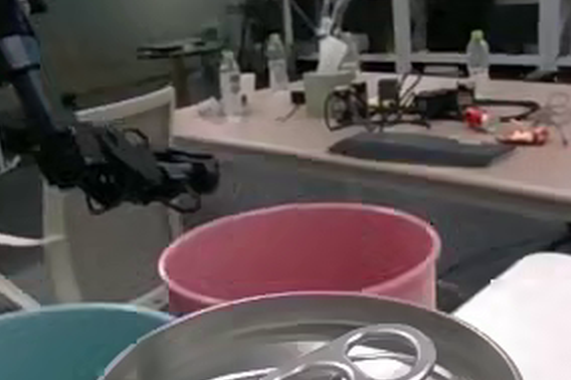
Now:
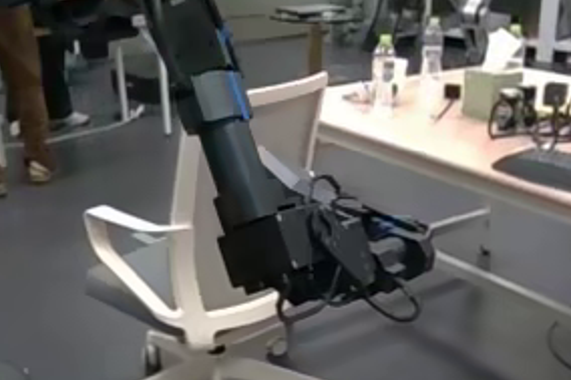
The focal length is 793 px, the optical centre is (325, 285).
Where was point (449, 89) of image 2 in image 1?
[295, 96]
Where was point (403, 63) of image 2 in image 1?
[250, 77]
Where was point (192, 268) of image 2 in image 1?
[70, 274]
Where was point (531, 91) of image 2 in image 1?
[362, 87]
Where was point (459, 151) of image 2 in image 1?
[299, 143]
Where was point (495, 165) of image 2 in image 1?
[329, 150]
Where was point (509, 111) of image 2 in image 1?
[343, 105]
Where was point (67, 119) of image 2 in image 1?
out of view
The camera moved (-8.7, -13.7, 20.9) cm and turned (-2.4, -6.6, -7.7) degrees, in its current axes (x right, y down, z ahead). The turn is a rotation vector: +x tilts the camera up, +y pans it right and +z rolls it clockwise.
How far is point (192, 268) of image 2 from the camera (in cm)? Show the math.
Same point in image 1: (70, 274)
Lens distortion: small
With the camera's turn undone = (70, 274) rotated by (2.4, 6.6, 7.7) degrees = (173, 214)
Parallax in y = 214 - 268 = -54 px
Pixels from centre = 214 - 285 = -71 px
Depth = (focal length × move down - pixels from centre × move ahead) / parallax = (793 × (-13.7) - (-71) × 20.9) / (-54) = (-10864.1 - (-1483.9)) / (-54) = -9380.2 / (-54) = 173.7 cm
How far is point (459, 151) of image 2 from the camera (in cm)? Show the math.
Same point in image 1: (299, 143)
Lens distortion: small
With the camera's turn undone = (299, 143) rotated by (2.4, 6.6, 7.7) degrees = (412, 112)
Parallax in x = 412 - 459 = -47 px
Pixels from centre = 412 - 325 = 87 px
Depth = (focal length × move right - pixels from centre × move ahead) / parallax = (793 × (-8.7) - 87 × 20.9) / (-47) = (-6899.1 - 1818.3) / (-47) = -8717.4 / (-47) = 185.5 cm
